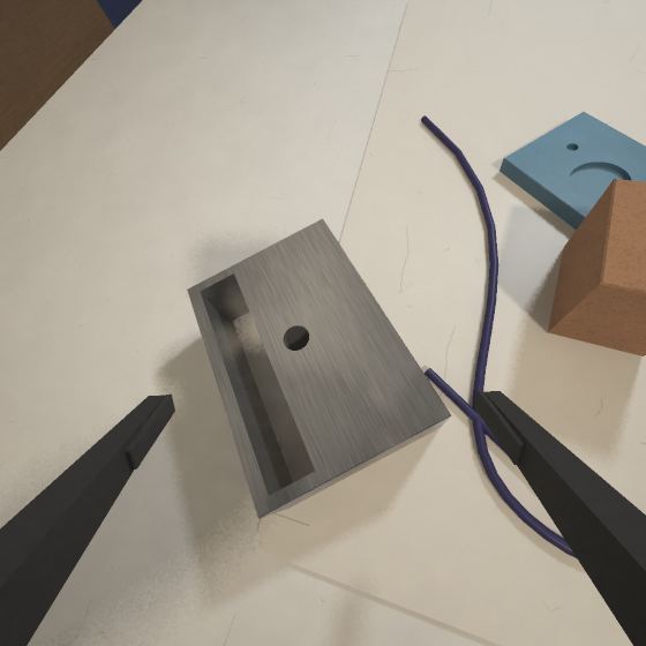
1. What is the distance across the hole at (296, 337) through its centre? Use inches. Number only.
0.6
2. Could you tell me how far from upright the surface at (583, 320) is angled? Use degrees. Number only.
0
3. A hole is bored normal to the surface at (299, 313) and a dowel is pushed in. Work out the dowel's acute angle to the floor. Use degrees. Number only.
90
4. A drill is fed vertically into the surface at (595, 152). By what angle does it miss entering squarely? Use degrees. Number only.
0
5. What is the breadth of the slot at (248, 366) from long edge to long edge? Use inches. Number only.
0.9
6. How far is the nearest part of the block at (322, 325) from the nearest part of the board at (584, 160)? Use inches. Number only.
5.6
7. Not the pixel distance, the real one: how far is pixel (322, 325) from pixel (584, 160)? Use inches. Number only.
8.6
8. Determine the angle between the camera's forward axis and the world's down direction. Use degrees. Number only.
27
